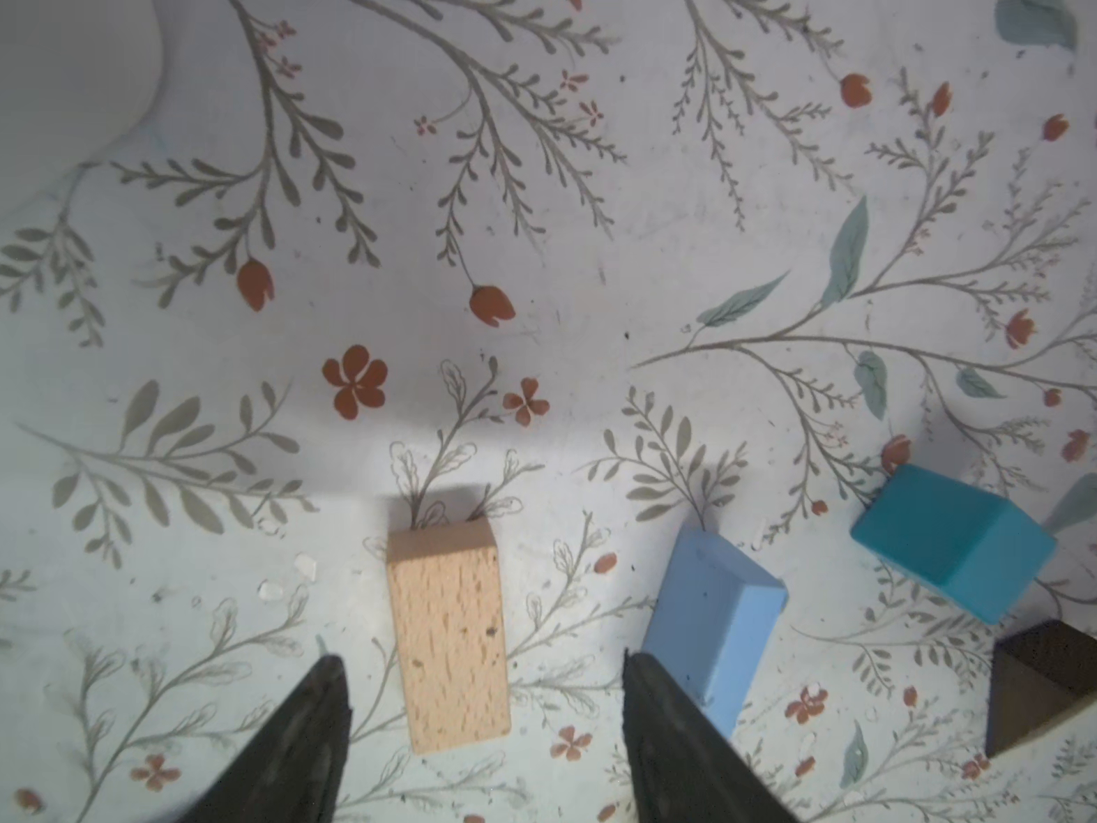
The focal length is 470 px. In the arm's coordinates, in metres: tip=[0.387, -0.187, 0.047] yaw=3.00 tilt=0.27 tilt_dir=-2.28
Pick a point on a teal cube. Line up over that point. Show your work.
Teal cube: at (946, 530)
Going straight down, the gripper lands at: (469, 588)
Offset right in the picture ≈ 0.141 m
Offset up in the picture ≈ 0.008 m
Picture right, in the arm's axes = (cos(yaw), sin(yaw)) = (cos(3.00), sin(3.00)) = (-0.990, 0.141)
Picture up, in the arm's axes = (-sin(yaw), cos(yaw)) = (-0.141, -0.990)
Move = offset right * picture right + offset up * picture up = 0.141 * (-0.990, 0.141) + 0.008 * (-0.141, -0.990) = (-0.141, 0.012) m
New position = tip + move = (0.387, -0.187) + (-0.141, 0.012) = (0.246, -0.175) m
Distance to move = sqrt((-0.141)^2 + 0.012^2) = 0.142 m
Lined up already (within 0.02 m)? 0.142 >= 0.02, so no
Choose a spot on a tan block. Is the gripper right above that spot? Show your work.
Tan block: at (443, 577)
Going straight down, the gripper lands at: (469, 588)
Offset right in the picture ≈ -0.007 m
Offset up in the picture ≈ 0.004 m
Picture right, in the arm's axes = (cos(yaw), sin(yaw)) = (cos(3.00), sin(3.00)) = (-0.990, 0.141)
Picture up, in the arm's axes = (-sin(yaw), cos(yaw)) = (-0.141, -0.990)
Move = offset right * picture right + offset up * picture up = -0.007 * (-0.990, 0.141) + 0.004 * (-0.141, -0.990) = (0.006, -0.005) m
New position = tip + move = (0.387, -0.187) + (0.006, -0.005) = (0.393, -0.192) m
Distance to move = sqrt(0.006^2 + (-0.005)^2) = 0.008 m
Lined up (within 0.02 m)? 0.008 < 0.02, so yes
